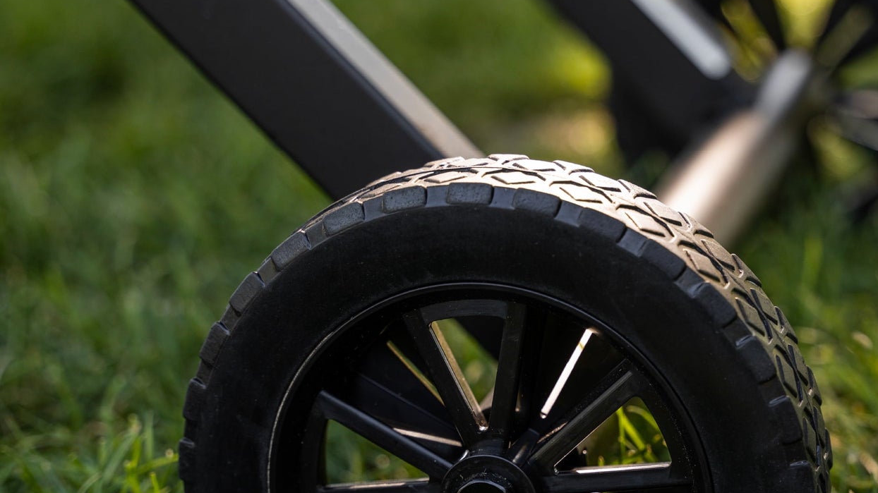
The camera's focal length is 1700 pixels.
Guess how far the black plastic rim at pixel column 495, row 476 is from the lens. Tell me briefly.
The camera is 19 in from the black plastic rim at pixel column 495, row 476.
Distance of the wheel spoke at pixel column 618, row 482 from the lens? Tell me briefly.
Somewhere near 19 in.
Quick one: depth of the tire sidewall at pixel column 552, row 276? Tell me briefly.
The camera is 19 in from the tire sidewall at pixel column 552, row 276.
